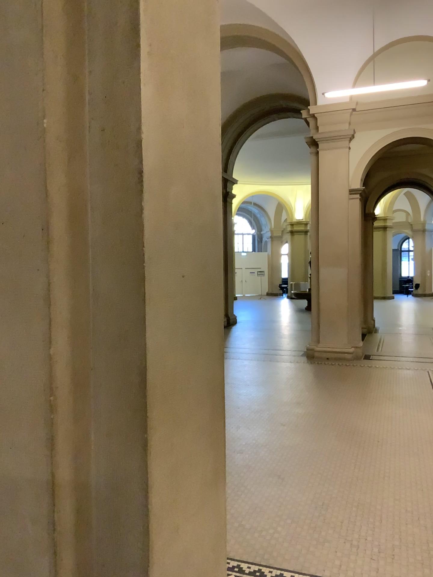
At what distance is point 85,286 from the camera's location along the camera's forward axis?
55.0 inches

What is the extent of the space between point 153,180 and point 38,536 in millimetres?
1033

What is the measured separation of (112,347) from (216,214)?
0.72 meters

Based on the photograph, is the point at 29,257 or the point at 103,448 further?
the point at 103,448

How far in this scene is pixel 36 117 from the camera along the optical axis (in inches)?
49.1

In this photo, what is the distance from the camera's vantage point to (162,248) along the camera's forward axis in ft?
4.83

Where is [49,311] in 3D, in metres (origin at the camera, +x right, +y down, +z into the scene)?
(-0.43, 0.07, 1.24)

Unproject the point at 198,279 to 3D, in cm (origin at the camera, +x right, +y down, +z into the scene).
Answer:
(-6, -1, 172)

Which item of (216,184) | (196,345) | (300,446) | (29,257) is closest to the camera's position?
(29,257)

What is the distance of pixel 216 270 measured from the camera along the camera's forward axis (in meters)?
1.87

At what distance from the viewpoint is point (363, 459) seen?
13.5 ft

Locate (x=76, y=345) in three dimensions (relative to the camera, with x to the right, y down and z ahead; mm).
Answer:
(-397, 179, 1370)

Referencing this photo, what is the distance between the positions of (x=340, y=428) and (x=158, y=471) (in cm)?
378

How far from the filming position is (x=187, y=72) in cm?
163

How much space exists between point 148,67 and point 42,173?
453 mm

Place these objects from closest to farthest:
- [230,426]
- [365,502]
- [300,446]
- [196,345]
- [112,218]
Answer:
[112,218], [196,345], [365,502], [300,446], [230,426]

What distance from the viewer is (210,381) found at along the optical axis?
186 centimetres

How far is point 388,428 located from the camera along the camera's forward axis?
4793 mm

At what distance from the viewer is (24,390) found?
128 cm

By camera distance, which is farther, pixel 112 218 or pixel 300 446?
pixel 300 446

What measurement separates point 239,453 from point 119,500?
9.97 ft

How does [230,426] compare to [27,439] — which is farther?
[230,426]

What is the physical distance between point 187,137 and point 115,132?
1.10 ft
